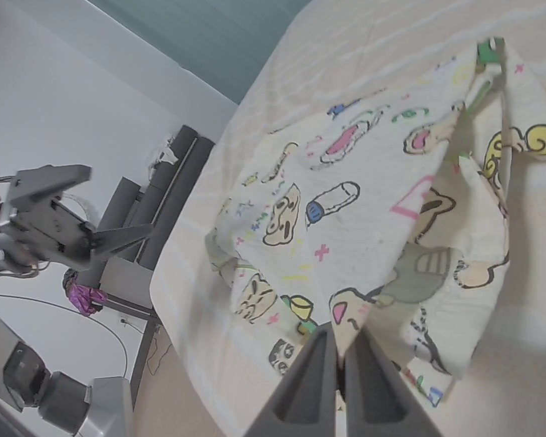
Is it the point at (x=115, y=213) or the point at (x=536, y=265) that's closer to the camera?
The point at (x=536, y=265) is closest.
depth from camera for the point at (x=168, y=140)
Round it.
213 centimeters from the camera.
Need to know the nearer one: the point at (x=187, y=400) or the point at (x=456, y=206).
That would be the point at (x=456, y=206).
What is the depth value of the point at (x=226, y=371)? Round it.
It's 25 centimeters away.
How much is the distance from the point at (x=226, y=371) to the point at (x=536, y=265)? Round it.
The distance is about 27 centimeters.
How far are the point at (x=115, y=213) and the point at (x=456, y=206) from each other? Round it.
Roughly 225 centimeters in a straight line.
In this picture, how far from the camera is the point at (x=348, y=219)? Round it.
Close to 11 centimeters.
